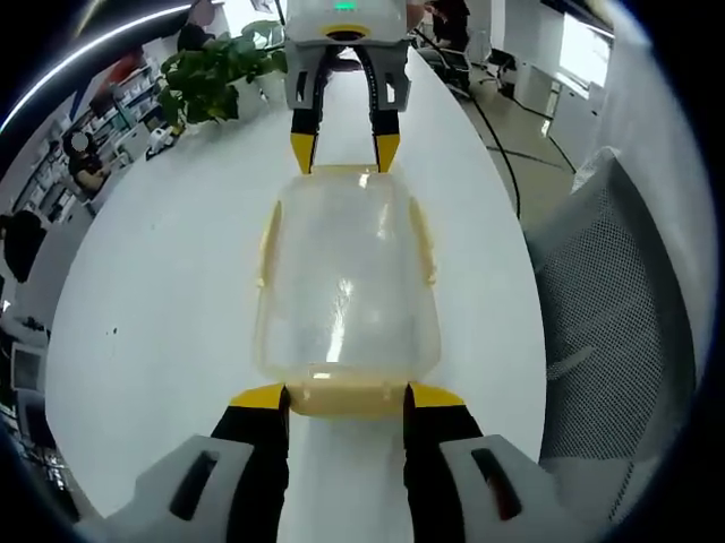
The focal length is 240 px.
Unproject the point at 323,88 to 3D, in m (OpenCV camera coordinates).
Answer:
(-0.030, -0.160, 0.159)

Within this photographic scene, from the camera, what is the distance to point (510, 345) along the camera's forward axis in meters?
0.191

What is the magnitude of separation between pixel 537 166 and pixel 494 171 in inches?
75.04

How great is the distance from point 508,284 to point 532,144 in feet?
8.057

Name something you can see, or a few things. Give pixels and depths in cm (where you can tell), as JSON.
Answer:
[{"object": "potted plant", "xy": [214, 74]}, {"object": "white bench", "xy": [159, 295], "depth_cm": 26.6}, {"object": "yellow latch", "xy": [344, 398], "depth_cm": 10.9}, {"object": "mesh chair", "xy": [611, 307]}]

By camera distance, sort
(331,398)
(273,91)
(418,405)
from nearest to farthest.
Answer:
(418,405) → (331,398) → (273,91)

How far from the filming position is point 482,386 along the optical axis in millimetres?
178

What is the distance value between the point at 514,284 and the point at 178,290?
0.420 metres

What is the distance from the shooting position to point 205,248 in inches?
11.49

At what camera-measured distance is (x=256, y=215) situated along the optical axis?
0.305 meters

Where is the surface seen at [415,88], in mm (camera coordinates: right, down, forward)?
(152, -497, 487)

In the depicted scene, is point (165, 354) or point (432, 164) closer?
point (165, 354)

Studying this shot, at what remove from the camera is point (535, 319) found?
0.198 m

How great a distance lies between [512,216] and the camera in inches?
10.27

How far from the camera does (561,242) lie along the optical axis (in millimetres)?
208

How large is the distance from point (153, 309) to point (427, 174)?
44.6cm

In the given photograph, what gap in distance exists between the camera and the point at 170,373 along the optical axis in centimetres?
20.9
